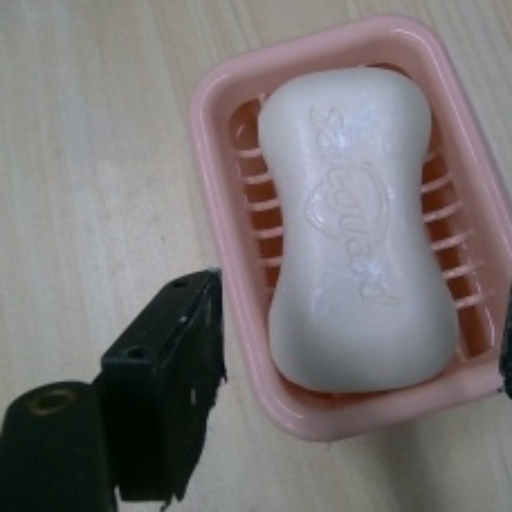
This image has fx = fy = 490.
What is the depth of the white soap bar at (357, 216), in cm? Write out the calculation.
Actual size ≈ 9.0 cm
Edges: (349, 68), (367, 391)
Apparent size = √((367 - 349)² + (391 - 68)²) = 324 px
Depth = focal length × actual size / apparent size = 490 × 9.0 / 324 = 13.6 cm
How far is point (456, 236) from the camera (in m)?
0.154
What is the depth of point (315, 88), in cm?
13.7
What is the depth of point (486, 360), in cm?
13.6
